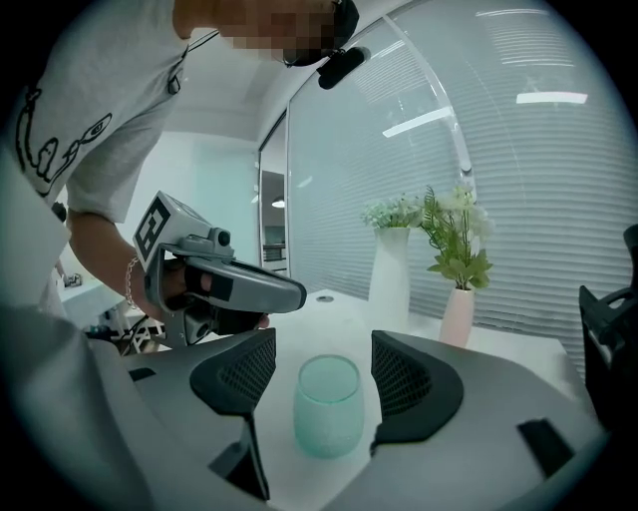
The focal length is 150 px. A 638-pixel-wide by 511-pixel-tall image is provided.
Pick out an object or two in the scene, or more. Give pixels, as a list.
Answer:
- small pink vase (459, 312)
- cup (328, 408)

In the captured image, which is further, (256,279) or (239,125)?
(239,125)

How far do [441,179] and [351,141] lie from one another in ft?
1.491

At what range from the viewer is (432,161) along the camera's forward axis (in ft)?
1.238

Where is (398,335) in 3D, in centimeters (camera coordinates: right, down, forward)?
(4.5, 4.6, 7.4)

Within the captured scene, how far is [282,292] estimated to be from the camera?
11.7cm

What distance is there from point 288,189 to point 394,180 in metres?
0.822

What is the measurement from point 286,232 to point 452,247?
3.454 feet

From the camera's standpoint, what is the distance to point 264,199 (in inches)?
73.17

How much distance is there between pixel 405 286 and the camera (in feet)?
0.902

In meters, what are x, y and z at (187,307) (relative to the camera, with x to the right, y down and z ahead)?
(-0.126, 0.050, 0.112)

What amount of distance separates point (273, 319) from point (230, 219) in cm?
167.0

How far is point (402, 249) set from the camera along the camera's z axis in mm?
275

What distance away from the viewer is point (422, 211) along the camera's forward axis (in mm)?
232

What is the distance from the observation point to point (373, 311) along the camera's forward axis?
31.3 centimetres

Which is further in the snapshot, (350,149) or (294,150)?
(294,150)

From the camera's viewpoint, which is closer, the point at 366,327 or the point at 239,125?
the point at 366,327

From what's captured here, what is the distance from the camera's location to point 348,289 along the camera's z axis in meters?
0.707
